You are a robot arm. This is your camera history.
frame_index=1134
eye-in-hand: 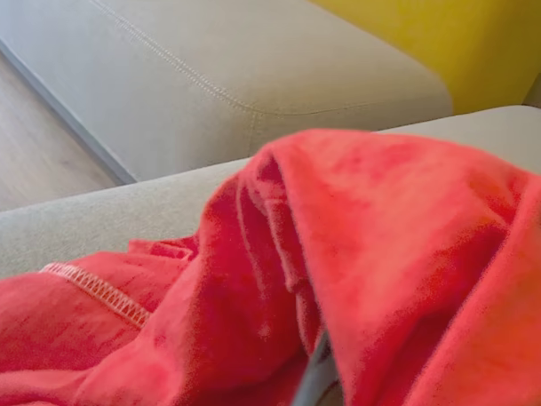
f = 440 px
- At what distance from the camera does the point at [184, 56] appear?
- 56.6 cm.
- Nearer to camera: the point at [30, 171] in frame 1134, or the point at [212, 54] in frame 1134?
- The point at [212, 54] in frame 1134.
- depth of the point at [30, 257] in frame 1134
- 25.2 cm.
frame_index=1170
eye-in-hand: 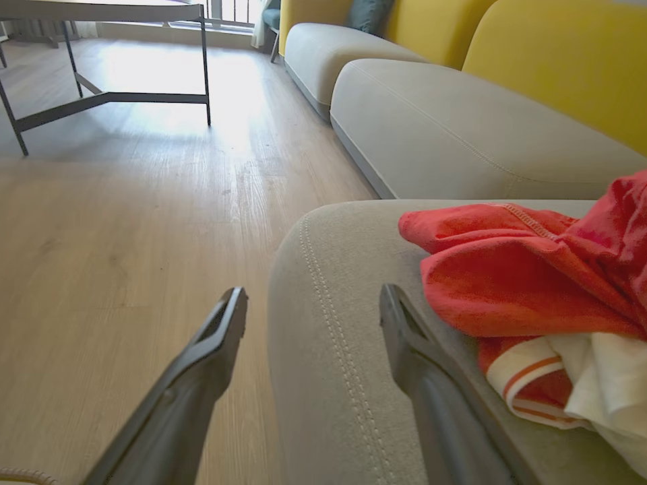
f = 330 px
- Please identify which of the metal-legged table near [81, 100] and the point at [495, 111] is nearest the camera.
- The point at [495, 111].
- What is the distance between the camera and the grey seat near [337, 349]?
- 25.2 cm.
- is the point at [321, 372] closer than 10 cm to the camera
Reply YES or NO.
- NO.
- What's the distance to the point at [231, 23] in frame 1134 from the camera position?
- 63.7 cm.
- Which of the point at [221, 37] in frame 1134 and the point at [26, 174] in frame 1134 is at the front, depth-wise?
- The point at [221, 37] in frame 1134.
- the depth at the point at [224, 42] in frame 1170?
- 280.9 cm.
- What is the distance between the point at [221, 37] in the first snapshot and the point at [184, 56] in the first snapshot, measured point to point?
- 6.2 cm.
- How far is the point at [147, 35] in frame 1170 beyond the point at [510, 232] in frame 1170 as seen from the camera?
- 236.5 cm.
